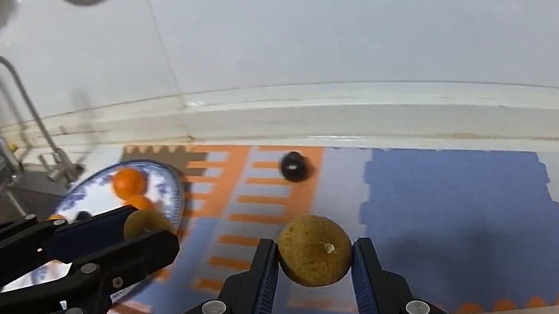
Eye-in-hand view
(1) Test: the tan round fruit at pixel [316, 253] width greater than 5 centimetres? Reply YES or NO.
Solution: NO
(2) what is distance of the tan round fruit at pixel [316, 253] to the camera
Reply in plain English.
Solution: The tan round fruit at pixel [316, 253] is at a depth of 11.2 centimetres.
